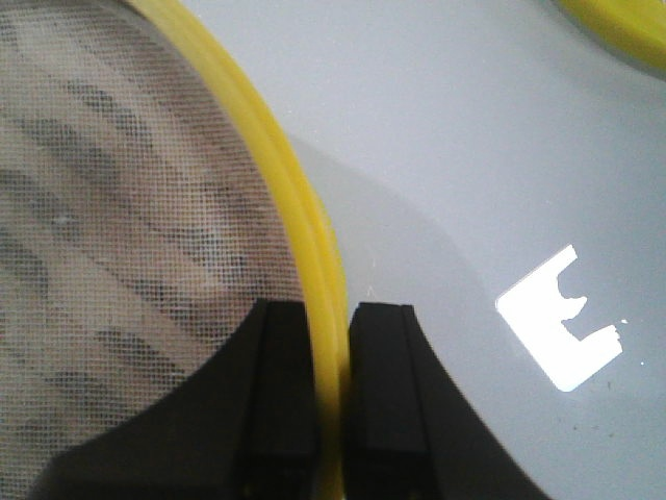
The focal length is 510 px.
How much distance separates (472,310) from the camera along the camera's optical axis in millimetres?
215

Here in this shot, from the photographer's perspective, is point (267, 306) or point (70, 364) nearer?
point (267, 306)

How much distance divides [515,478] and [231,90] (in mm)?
84

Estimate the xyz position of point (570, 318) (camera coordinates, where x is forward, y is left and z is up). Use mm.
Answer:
(214, -99, -38)

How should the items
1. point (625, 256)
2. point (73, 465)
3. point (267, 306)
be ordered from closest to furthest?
point (73, 465), point (267, 306), point (625, 256)

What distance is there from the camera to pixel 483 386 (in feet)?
0.699

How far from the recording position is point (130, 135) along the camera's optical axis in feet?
0.493

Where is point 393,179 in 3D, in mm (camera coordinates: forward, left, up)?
(219, -26, 20)

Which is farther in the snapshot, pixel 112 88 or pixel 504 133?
pixel 504 133

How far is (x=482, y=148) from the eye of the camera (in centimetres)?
21.9

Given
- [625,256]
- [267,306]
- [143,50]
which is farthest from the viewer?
[625,256]

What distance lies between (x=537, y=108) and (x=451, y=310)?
9.4cm

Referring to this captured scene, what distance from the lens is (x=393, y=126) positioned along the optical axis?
22.1cm

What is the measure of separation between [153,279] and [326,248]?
7.6 centimetres

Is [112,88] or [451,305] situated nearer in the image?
[112,88]

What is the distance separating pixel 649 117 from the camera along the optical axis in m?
0.219

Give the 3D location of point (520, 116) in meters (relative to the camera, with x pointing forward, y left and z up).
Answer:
(0.220, -0.080, 0.047)

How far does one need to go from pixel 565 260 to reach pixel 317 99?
0.412 ft

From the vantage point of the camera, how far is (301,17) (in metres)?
0.225

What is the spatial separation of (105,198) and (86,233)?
0.013 meters

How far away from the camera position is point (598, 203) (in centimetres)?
21.7

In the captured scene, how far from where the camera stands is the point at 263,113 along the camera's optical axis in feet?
0.341
